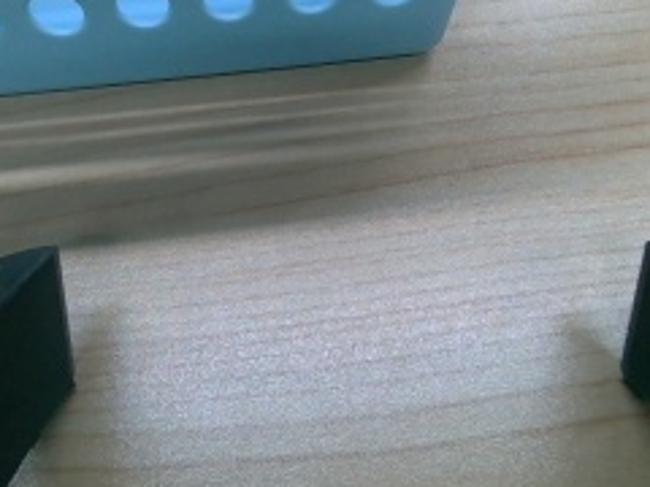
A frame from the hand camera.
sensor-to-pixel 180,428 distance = 0.093 meters
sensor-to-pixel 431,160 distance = 0.117 meters
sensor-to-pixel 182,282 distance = 0.103 meters
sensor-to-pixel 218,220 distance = 0.109 meters
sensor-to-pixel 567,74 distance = 0.129 meters
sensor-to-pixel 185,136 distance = 0.116 meters
